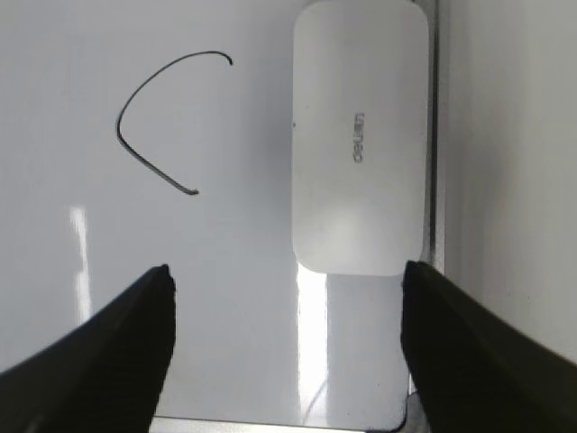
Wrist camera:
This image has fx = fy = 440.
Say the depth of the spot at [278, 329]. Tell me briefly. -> 24.4 centimeters or so.
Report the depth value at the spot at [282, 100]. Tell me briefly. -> Close to 23.4 centimeters.
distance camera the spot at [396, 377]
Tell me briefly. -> Roughly 23.7 centimeters.
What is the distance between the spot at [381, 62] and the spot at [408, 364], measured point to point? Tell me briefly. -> Around 13.5 centimeters, point to point.
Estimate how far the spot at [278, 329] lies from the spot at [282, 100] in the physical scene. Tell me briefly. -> Approximately 12.5 centimeters.
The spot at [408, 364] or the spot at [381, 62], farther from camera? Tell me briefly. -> That's the spot at [381, 62].
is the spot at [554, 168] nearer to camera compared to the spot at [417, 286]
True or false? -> false
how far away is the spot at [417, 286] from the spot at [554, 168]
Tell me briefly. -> Roughly 16.7 centimeters.
